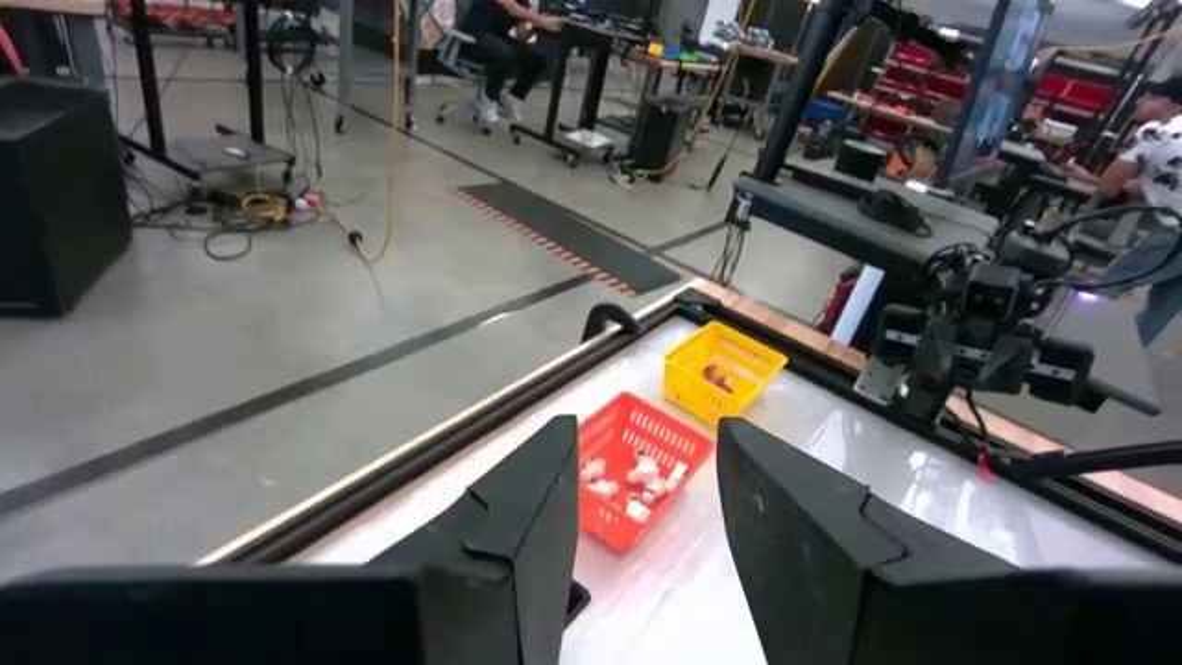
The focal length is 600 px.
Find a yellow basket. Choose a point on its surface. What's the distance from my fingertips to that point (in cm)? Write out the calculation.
Where the fingertips would meet: pixel (651, 443), depth ≈ 11.0 cm
Yellow basket: pixel (745, 361), depth ≈ 80.5 cm
Ahead = object depth − fingertip depth = 80.5 − 11.0 = 69.5 cm
Right of the fingertips ≈ 19.0 cm
Down from the fingertips ≈ 1.1 cm
Distance = √(ahead² + right² + down²) = √(69.5² + 19.0² + 1.1²) = 72.1 cm
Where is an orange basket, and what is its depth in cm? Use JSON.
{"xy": [630, 431], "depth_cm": 63.4}
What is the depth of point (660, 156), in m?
4.673
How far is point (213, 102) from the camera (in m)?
3.583
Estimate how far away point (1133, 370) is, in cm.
101.4
